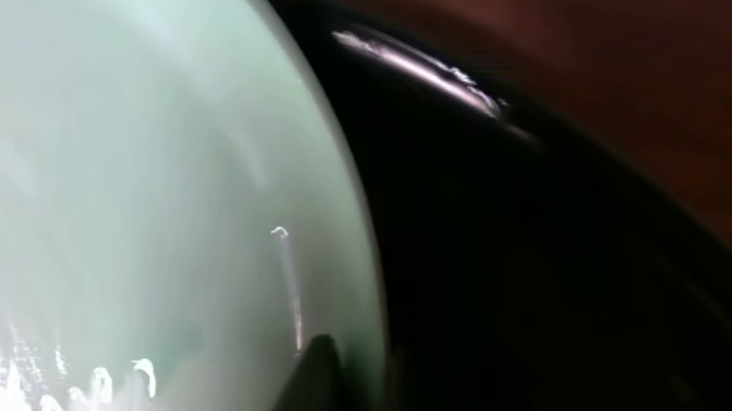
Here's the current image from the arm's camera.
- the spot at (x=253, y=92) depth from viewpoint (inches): 4.2
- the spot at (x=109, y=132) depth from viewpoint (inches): 4.4
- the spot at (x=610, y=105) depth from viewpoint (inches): 4.6
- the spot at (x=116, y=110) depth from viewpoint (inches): 4.4
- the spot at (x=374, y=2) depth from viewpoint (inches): 4.8
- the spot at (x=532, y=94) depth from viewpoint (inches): 4.6
